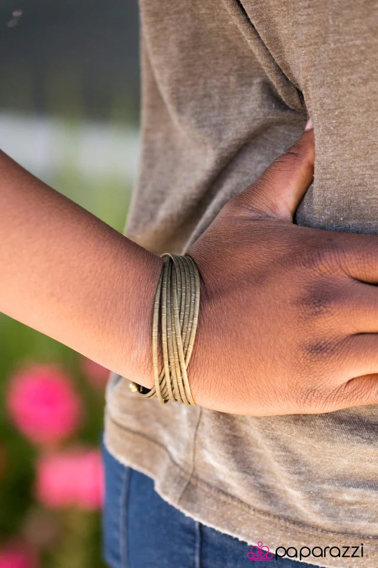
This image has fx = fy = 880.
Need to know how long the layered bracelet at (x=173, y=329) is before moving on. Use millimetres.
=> Roughly 60 millimetres.
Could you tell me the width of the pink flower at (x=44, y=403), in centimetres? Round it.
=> I'd estimate 8 centimetres.
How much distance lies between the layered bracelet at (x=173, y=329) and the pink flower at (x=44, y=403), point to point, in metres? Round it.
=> That's roughly 0.55 metres.
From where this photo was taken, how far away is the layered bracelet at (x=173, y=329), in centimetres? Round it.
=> Roughly 36 centimetres from the viewpoint.
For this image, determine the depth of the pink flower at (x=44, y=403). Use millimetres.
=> 883 millimetres or so.
